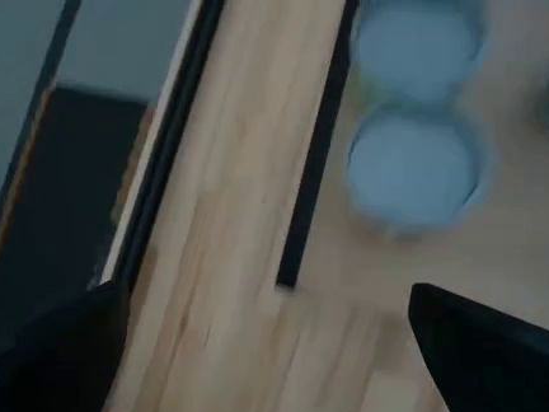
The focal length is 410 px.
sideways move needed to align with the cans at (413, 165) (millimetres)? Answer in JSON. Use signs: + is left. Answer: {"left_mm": -72}
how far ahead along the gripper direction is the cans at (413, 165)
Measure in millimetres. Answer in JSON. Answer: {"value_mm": 101}
